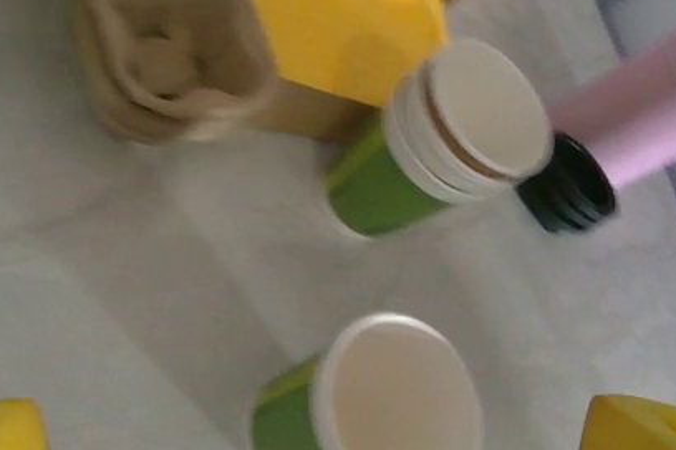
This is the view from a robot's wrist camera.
Q1. I want to know how far the cup located at (373, 421) is from the camera.
A1. 0.317m

Q2. Which side would I find the cup located at (373, 421) on relative to my fingers, left or right?
A2. Right

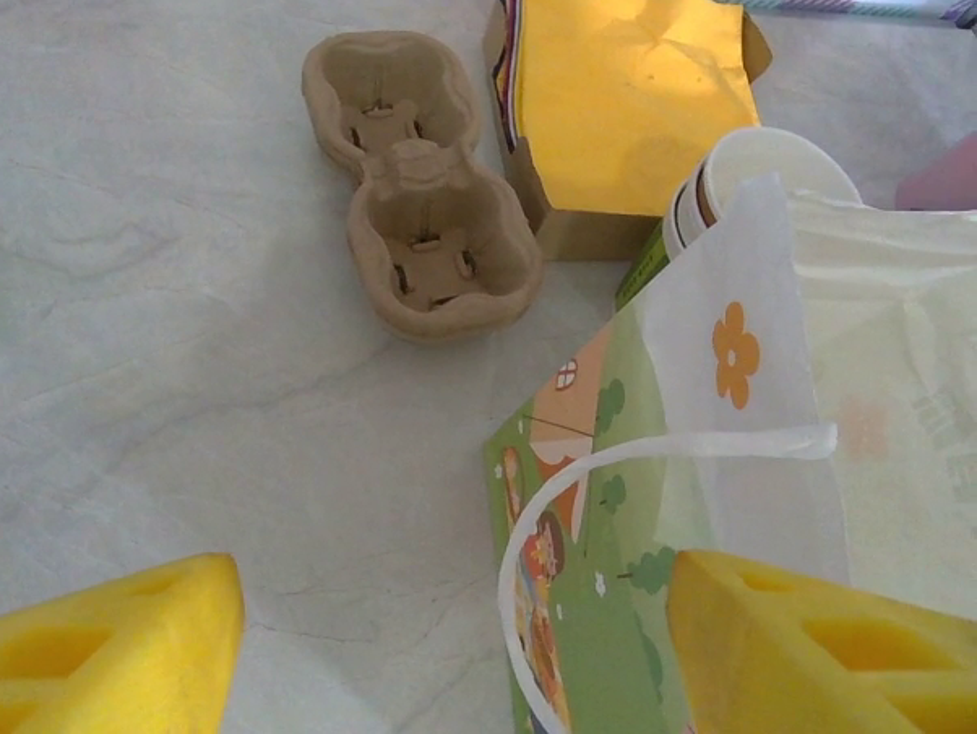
Q3. I want to know how far the printed paper bag located at (697, 367) is from the camera.
A3. 0.174m

Q4. Which side would I find the printed paper bag located at (697, 367) on relative to my fingers, left or right?
A4. Right

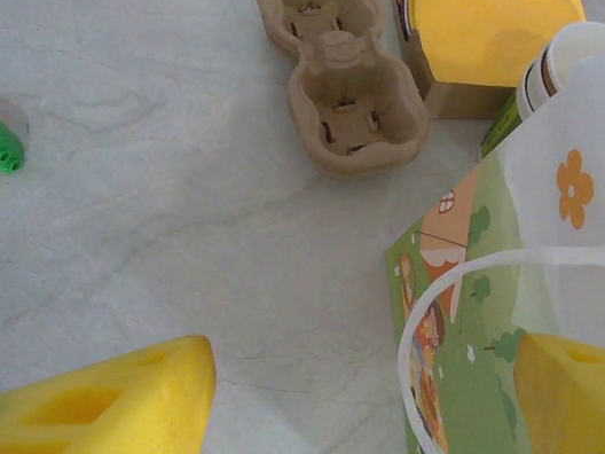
Q5. I want to know how far the printed paper bag located at (554, 187) is from the camera.
A5. 0.160m

Q6. Which side would I find the printed paper bag located at (554, 187) on relative to my fingers, left or right?
A6. Right

